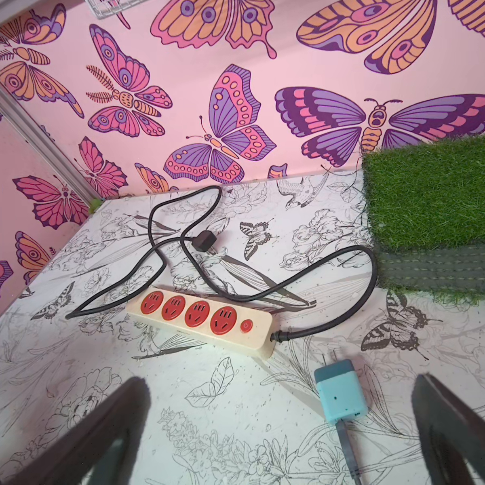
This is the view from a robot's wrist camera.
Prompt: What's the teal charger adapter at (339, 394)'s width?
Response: 4.1 cm.

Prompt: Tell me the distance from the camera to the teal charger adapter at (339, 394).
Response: 26.3 cm.

